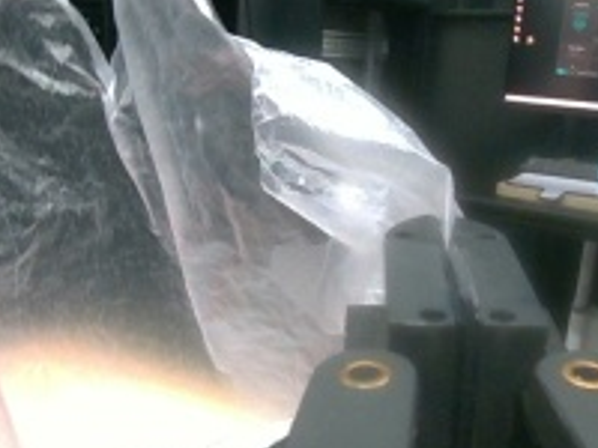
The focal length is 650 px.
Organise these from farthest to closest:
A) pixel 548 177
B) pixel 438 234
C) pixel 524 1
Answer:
1. pixel 524 1
2. pixel 548 177
3. pixel 438 234

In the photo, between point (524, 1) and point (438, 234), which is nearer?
point (438, 234)

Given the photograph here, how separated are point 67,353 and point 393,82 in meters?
1.955

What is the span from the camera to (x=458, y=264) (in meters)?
0.097

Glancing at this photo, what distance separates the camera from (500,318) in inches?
3.10

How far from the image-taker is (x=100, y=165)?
0.619ft

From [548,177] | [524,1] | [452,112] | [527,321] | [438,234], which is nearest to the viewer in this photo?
[527,321]

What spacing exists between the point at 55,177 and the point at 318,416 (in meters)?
0.147

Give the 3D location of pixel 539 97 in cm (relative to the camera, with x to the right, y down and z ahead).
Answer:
(56.6, -29.9, 148.0)

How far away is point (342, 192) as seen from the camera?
0.155 m

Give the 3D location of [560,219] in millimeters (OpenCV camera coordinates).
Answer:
(430, -8, 1023)

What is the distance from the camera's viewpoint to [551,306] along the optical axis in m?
1.615

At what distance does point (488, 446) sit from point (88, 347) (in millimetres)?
142

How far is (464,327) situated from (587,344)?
1655 mm

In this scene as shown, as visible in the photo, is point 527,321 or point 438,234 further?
point 438,234

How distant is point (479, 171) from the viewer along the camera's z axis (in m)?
1.903

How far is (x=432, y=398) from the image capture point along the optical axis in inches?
3.16

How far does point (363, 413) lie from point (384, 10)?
1992mm

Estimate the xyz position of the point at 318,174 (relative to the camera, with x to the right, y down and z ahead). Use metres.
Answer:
(0.005, -0.012, 0.159)

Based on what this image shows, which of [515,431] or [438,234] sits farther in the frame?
[438,234]

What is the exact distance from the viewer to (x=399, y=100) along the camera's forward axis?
2069 mm

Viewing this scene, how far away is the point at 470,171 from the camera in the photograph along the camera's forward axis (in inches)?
75.79
